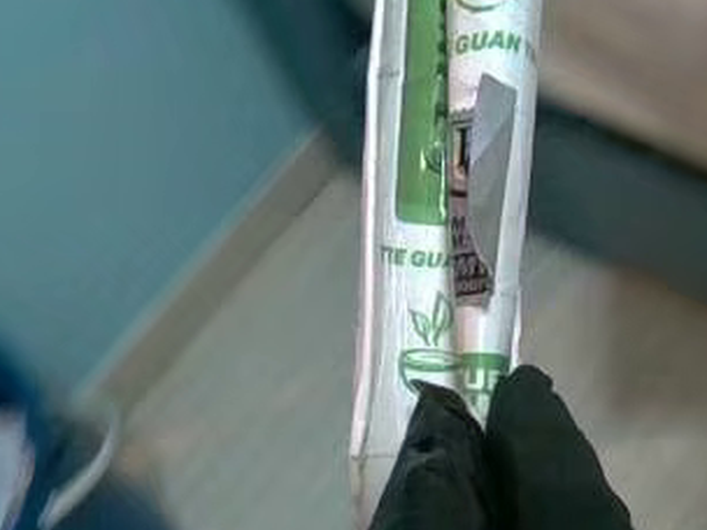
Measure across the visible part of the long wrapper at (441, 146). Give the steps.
Physical size: about 2.4 cm
Edge pixels: (363, 142), (530, 151)
Apparent size = sqrt((530 - 363)^2 + (151 - 142)^2) = 167 px
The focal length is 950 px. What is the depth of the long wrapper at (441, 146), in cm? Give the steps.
Distance from the camera = focal length * physical size / apparent size = 950 * 2.4 / 167 = 13.7 cm
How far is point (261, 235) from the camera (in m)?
1.080
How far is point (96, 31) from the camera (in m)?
0.828
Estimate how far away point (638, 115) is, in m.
0.621
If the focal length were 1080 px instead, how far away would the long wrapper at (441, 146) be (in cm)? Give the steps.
Distance from the camera = focal length * physical size / apparent size = 1080 * 2.4 / 167 = 15.5 cm
